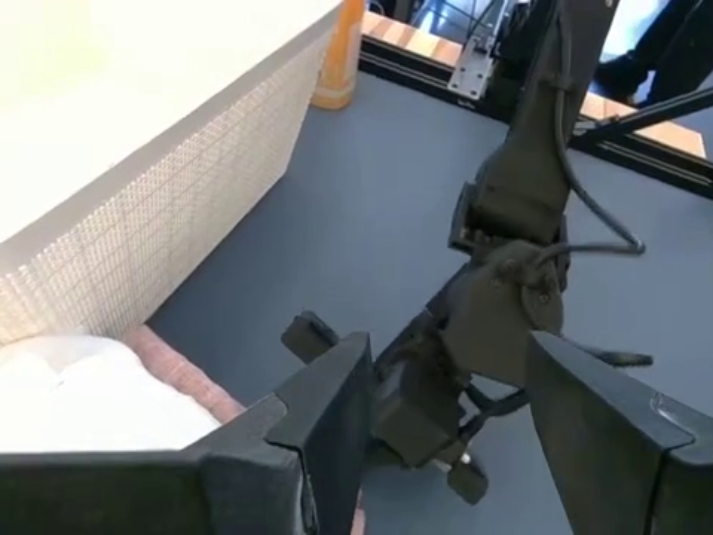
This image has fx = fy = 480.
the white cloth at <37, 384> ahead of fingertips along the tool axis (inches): 4.0
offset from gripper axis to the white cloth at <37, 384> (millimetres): left by 188, down by 74
